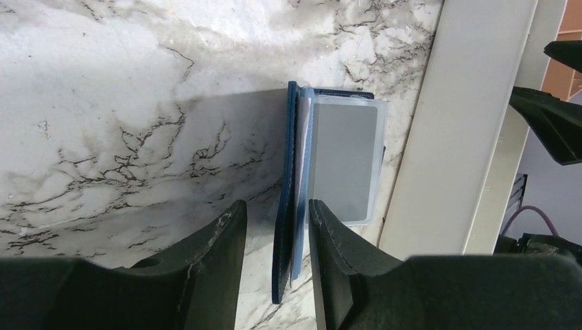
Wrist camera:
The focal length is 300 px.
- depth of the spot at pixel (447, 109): 274 mm
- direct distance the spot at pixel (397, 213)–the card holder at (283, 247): 196 mm
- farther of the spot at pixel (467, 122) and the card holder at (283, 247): The spot at pixel (467, 122)
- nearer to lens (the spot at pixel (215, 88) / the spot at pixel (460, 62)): The spot at pixel (215, 88)
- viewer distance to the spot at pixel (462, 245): 248 mm
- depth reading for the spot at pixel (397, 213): 299 mm
